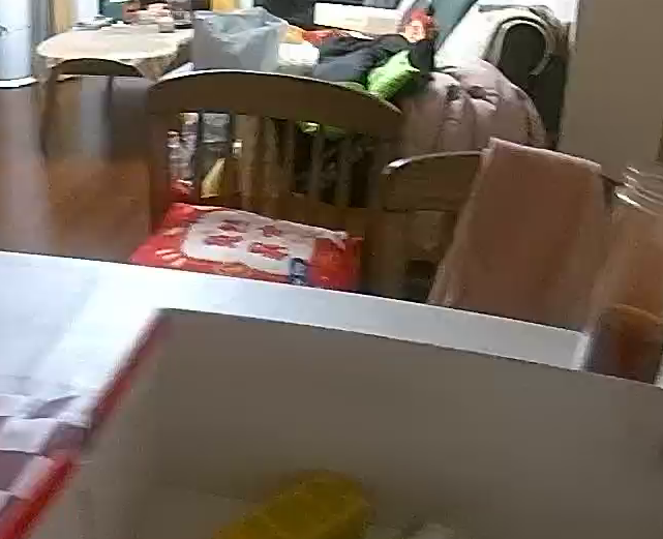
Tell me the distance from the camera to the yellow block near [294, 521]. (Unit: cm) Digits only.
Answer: 33.3
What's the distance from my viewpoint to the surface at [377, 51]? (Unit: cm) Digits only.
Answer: 203.5
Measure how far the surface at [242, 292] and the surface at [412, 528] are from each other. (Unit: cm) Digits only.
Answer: 28.5
